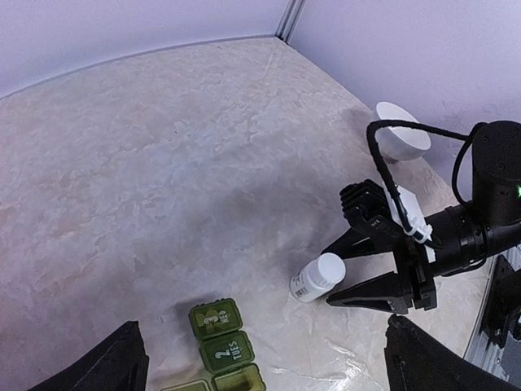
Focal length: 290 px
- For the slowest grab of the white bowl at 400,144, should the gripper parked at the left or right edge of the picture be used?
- Left.
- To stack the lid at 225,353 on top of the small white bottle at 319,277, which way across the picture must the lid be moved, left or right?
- Right.
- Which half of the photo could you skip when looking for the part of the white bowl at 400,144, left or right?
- Left.
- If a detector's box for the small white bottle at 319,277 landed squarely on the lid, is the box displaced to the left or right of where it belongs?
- Left.
